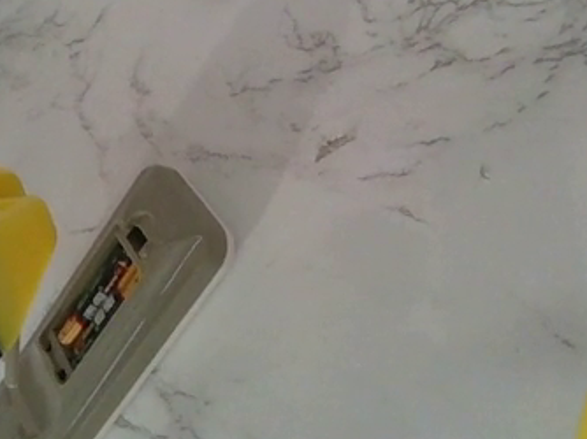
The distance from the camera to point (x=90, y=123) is 29.1cm.
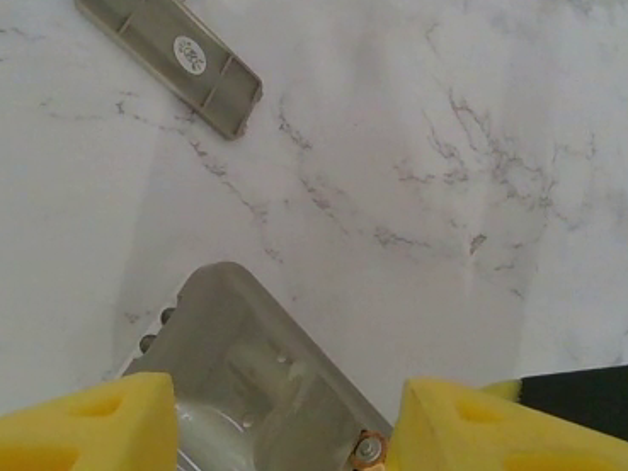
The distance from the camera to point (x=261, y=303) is 15.9cm.
